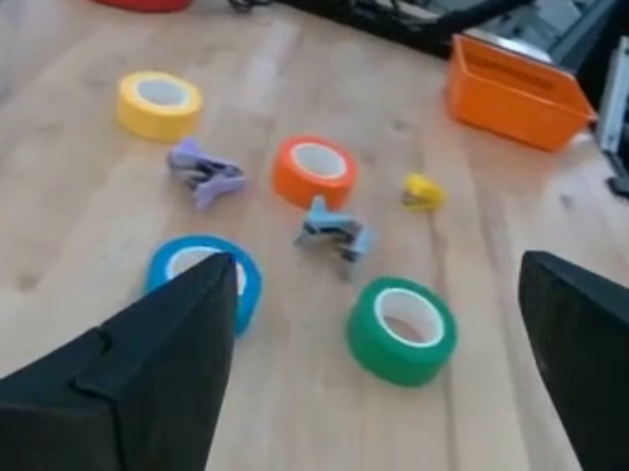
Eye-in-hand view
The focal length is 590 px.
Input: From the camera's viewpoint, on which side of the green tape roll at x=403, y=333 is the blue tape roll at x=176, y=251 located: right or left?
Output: left
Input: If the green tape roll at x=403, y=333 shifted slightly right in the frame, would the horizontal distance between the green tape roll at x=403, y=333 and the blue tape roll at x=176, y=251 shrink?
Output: no
